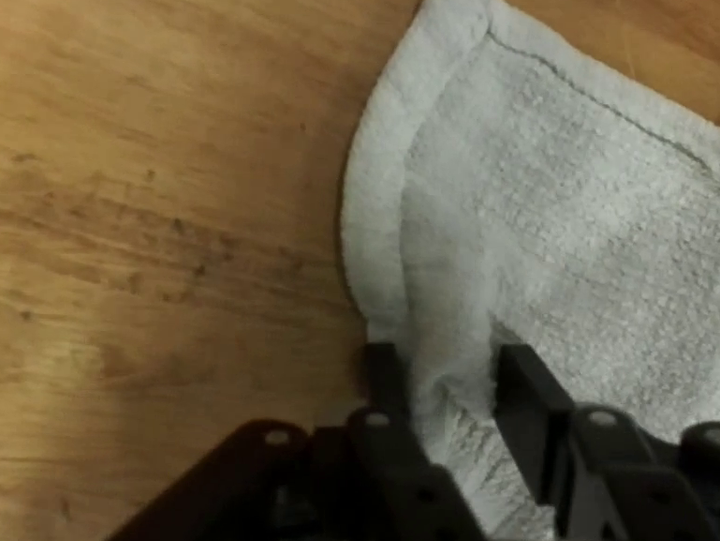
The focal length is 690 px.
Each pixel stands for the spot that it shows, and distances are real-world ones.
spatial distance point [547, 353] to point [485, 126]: 59mm
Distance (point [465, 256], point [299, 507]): 76mm
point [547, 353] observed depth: 176mm
